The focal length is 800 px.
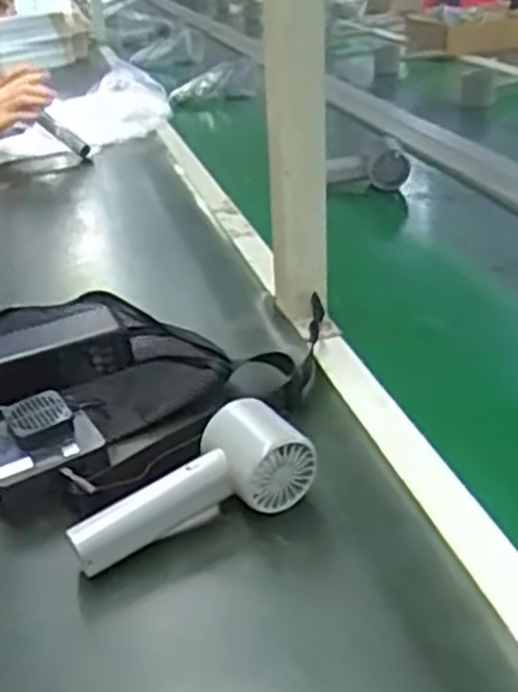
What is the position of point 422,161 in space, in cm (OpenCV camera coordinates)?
(23.8, -26.8, 118.2)

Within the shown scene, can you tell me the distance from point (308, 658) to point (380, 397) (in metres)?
0.243

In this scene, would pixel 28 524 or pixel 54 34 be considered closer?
pixel 28 524

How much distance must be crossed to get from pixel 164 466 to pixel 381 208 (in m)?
0.697

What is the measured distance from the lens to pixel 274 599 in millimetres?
452

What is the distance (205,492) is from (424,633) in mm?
155

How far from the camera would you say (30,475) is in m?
0.535

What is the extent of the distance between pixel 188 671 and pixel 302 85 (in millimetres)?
514

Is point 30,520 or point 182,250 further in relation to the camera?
point 182,250

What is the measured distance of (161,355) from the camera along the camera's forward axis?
2.155 ft

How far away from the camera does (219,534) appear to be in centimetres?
50.7

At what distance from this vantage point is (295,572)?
1.541 feet

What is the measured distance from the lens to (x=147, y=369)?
0.644 metres

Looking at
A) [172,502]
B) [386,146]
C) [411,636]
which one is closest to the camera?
[411,636]

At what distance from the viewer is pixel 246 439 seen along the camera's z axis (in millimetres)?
505

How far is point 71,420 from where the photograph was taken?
56.0 centimetres

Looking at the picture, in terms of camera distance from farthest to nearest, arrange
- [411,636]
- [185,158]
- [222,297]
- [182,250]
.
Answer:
[185,158], [182,250], [222,297], [411,636]

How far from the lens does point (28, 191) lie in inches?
50.19

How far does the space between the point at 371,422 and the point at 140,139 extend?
3.211 ft

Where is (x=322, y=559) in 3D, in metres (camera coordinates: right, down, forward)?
(0.038, 0.128, 0.474)

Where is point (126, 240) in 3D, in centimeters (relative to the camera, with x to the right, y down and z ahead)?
(-18.3, -14.5, 110.0)

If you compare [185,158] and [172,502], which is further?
[185,158]

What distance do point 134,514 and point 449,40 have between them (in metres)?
1.787
